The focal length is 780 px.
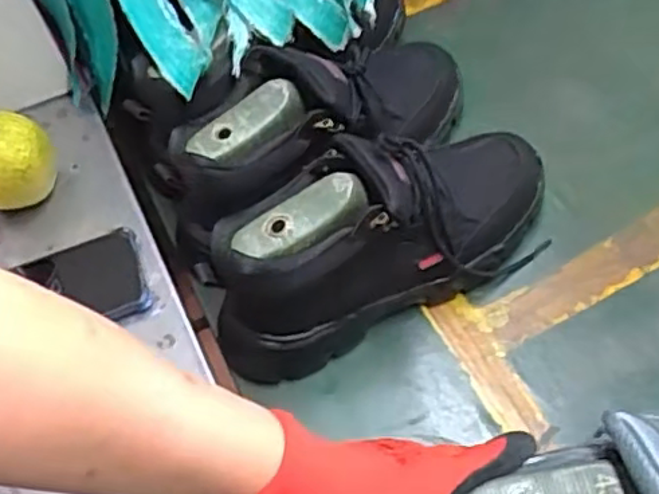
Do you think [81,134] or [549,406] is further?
[81,134]

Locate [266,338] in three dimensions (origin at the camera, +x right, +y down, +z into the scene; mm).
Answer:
(-49, 71, 604)

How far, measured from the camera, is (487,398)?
0.617 meters

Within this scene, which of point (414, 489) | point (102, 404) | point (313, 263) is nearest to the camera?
point (102, 404)

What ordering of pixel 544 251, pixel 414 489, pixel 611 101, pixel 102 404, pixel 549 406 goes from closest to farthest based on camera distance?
pixel 102 404 → pixel 414 489 → pixel 549 406 → pixel 544 251 → pixel 611 101

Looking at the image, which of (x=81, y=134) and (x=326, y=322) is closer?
(x=326, y=322)

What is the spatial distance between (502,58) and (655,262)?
0.275 meters

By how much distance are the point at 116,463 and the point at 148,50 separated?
0.425 metres

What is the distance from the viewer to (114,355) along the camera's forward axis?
0.322 m

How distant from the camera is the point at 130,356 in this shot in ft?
1.079

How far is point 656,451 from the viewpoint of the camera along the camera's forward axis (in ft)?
1.374

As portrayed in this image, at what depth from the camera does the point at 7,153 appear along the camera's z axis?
654mm

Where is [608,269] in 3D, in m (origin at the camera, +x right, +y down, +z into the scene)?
(0.244, 0.019, 0.672)

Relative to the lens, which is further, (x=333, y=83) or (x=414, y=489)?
(x=333, y=83)

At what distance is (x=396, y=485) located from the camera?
40.1cm

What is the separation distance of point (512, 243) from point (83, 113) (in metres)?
0.432

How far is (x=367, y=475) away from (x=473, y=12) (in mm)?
610

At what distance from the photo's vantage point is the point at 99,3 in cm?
67.1

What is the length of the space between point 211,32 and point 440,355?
0.336 m

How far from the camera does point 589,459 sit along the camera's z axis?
0.449m

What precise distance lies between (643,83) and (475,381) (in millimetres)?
392

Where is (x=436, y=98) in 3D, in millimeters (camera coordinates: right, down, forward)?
(101, -140, 733)

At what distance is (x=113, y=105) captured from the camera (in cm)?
77.7
